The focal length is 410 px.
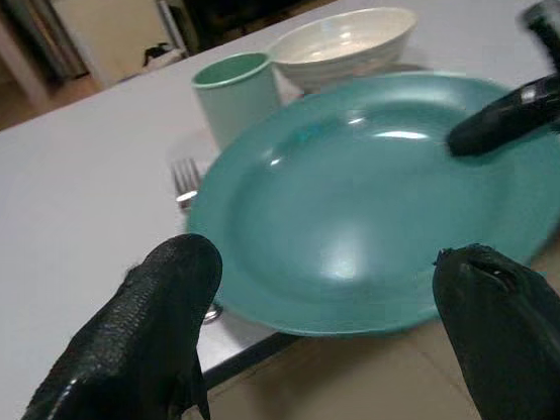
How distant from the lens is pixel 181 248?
3.52 inches

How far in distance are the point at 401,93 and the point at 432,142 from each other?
0.051 m

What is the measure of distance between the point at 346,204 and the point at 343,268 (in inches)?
2.24

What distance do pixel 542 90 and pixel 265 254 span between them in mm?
190

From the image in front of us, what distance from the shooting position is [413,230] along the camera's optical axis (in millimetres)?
245

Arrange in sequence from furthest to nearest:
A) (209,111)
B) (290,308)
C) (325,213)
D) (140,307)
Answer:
(209,111) > (325,213) > (290,308) > (140,307)

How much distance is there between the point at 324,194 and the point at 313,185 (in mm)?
15

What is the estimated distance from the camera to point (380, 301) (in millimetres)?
197

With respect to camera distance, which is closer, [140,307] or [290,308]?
[140,307]

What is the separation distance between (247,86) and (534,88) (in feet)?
0.699

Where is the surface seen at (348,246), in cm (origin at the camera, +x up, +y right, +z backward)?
(-2.3, 4.2, -25.0)

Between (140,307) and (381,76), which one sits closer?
(140,307)

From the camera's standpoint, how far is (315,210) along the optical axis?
0.930 feet

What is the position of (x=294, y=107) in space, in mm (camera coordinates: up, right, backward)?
(87, 13, -352)

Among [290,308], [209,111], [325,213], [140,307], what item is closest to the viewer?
[140,307]

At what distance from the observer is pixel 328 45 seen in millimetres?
498

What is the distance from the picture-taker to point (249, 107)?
36.1cm

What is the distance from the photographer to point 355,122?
337 millimetres

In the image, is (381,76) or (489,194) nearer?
(489,194)

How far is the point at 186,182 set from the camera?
366 millimetres

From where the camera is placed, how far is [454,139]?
0.274 meters

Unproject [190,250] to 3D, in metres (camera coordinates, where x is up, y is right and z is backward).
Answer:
(-0.009, -0.019, -0.090)

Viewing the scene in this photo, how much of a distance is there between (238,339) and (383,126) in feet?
0.663
